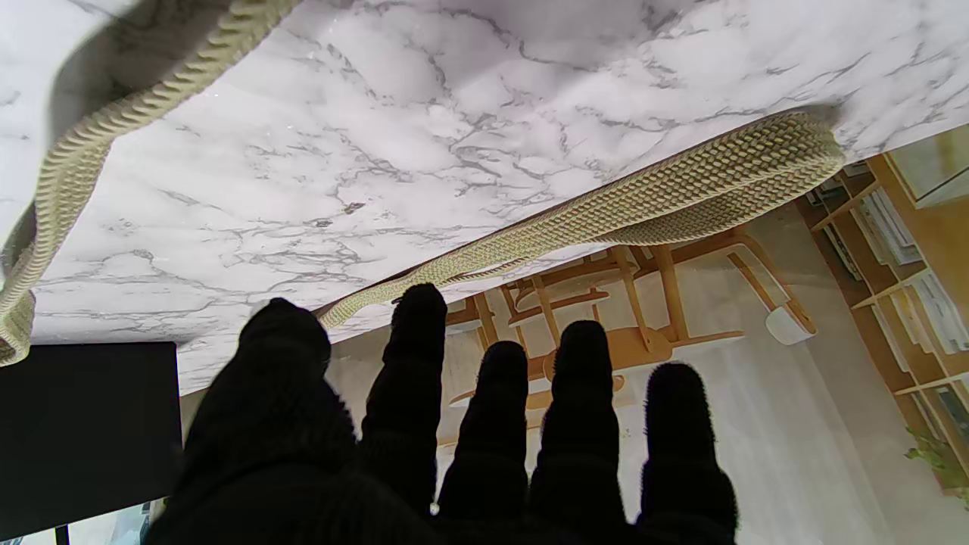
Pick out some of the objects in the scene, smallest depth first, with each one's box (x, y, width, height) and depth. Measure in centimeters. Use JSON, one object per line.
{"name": "olive green woven strap", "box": [320, 112, 524, 216], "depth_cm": 25.2}
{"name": "black monitor", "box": [0, 342, 182, 198], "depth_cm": 34.5}
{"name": "green potted plant", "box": [905, 427, 64, 85], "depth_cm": 45.9}
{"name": "book", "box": [912, 272, 57, 82], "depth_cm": 49.7}
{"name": "book", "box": [890, 291, 43, 63], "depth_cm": 49.8}
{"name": "wooden bookshelf", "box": [796, 155, 173, 339], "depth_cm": 51.0}
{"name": "book", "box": [862, 188, 59, 76], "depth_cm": 54.1}
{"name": "book", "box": [850, 202, 36, 63], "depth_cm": 55.0}
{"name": "wooden chair", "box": [529, 246, 215, 160], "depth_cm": 57.9}
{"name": "wooden chair", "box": [502, 247, 170, 163], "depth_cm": 58.1}
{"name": "wooden chair", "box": [630, 226, 187, 122], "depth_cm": 59.9}
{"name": "wooden chair", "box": [445, 294, 53, 57], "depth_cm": 66.0}

